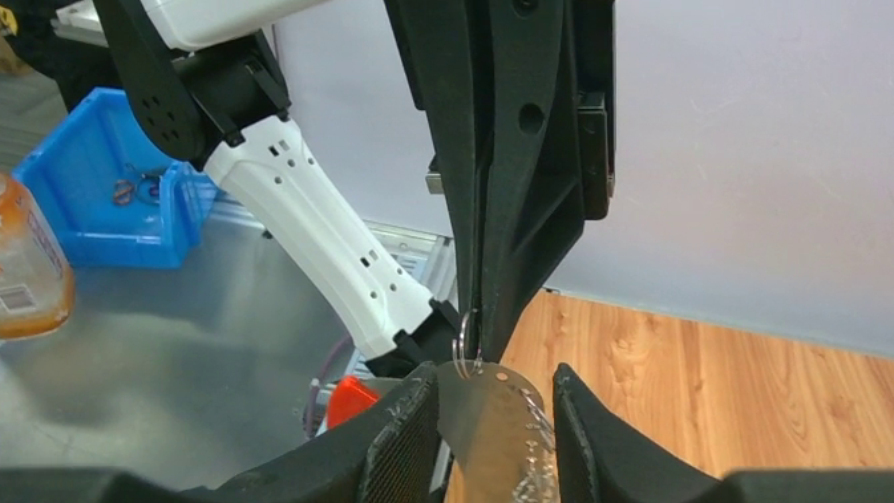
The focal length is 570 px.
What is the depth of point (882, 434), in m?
0.654
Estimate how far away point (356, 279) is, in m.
0.443
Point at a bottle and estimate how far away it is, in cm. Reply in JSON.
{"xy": [15, 272], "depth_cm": 52.4}
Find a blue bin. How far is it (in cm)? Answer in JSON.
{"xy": [97, 150], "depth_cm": 71.2}
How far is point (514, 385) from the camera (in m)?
0.187
